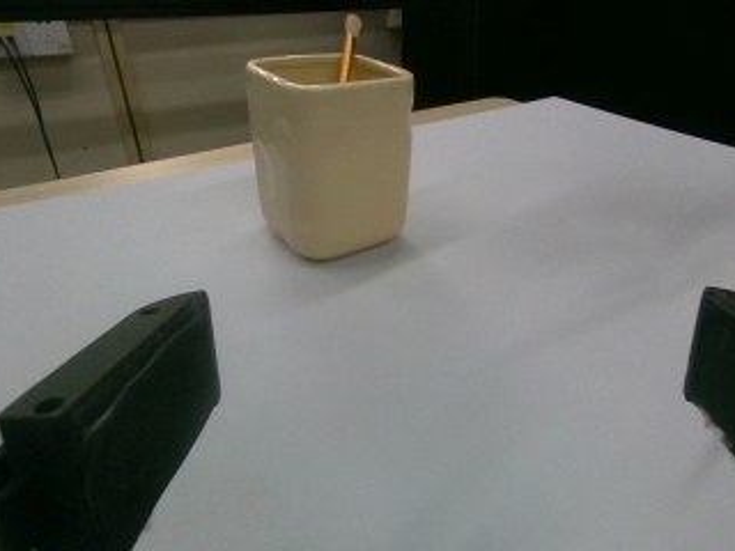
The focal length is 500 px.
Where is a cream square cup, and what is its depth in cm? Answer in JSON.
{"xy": [329, 127], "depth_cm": 26.8}
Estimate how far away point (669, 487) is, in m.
0.196
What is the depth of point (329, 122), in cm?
26.6
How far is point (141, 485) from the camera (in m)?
0.069
